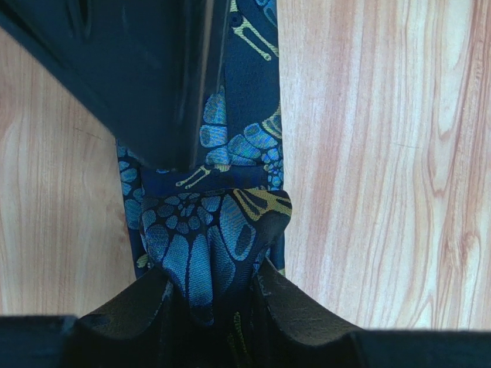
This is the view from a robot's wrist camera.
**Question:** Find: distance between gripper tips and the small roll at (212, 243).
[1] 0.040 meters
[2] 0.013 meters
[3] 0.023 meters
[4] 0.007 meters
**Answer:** 1

